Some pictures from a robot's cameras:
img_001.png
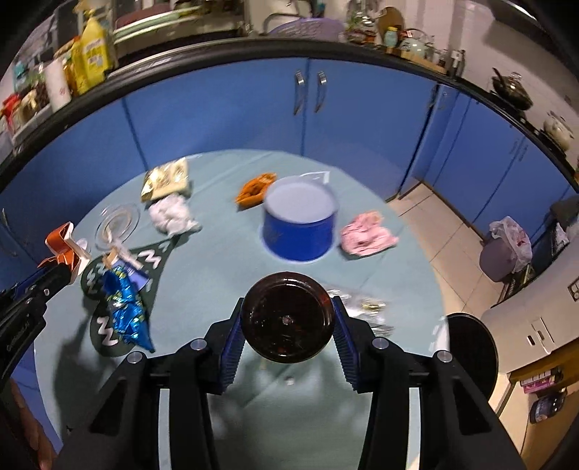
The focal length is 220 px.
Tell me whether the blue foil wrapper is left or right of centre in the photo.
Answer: left
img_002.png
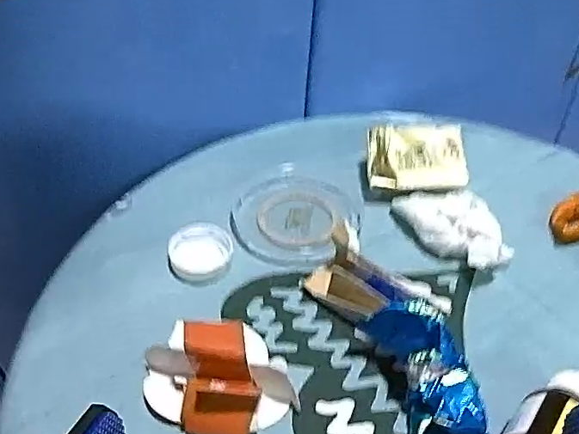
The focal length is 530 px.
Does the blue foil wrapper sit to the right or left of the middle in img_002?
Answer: right
